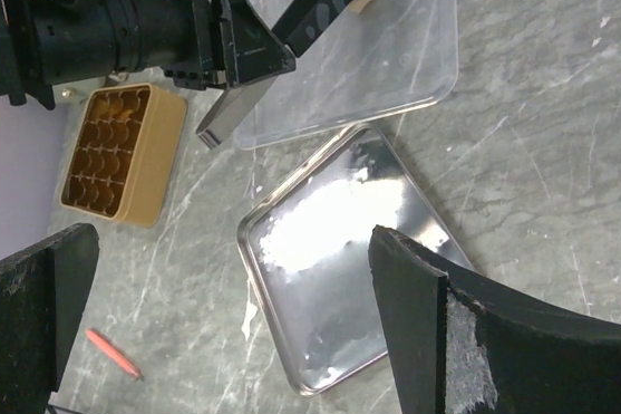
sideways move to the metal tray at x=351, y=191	right: 9.5 cm
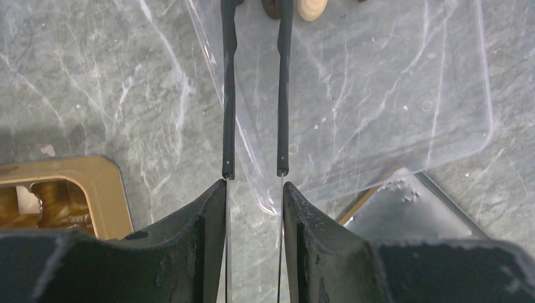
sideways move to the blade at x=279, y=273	right: 2.1 cm
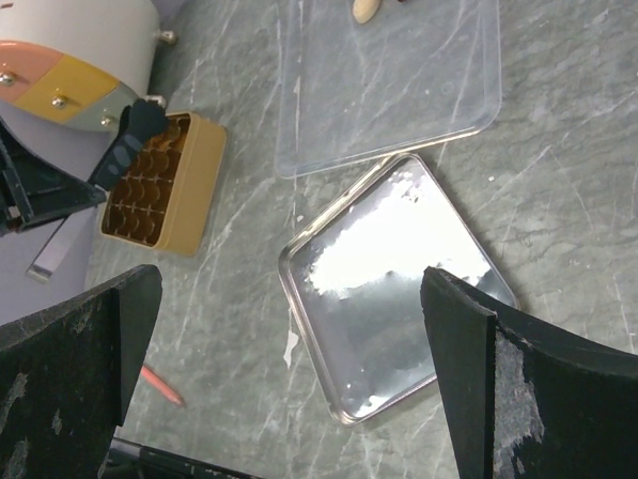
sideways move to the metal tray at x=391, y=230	right: 7.9 cm
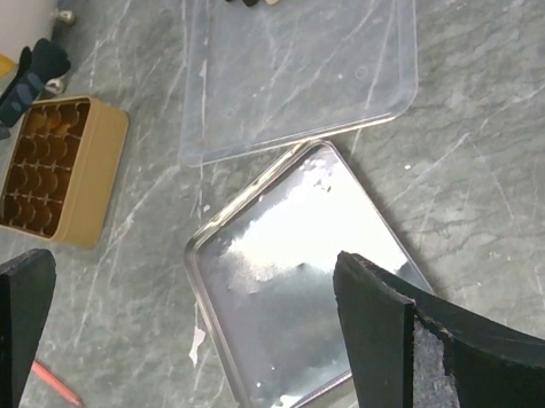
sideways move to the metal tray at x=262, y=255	right: 4.9 cm
